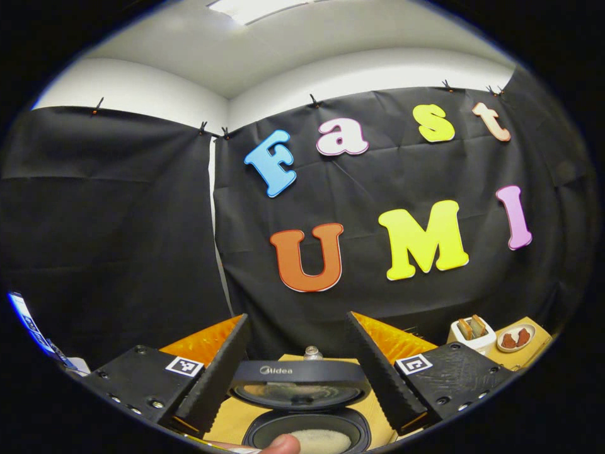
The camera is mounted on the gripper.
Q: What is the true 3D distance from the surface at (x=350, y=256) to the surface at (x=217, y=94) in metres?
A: 1.989 m.
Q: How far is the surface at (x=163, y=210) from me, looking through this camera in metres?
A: 0.698 m.
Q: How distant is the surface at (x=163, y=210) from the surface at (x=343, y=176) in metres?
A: 0.775 m.
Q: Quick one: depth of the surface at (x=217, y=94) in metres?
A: 1.409 m.
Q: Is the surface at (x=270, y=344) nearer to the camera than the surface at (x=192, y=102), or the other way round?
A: The surface at (x=270, y=344).
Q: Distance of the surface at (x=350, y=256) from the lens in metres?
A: 0.726 m.
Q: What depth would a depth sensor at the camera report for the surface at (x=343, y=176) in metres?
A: 0.789 m.
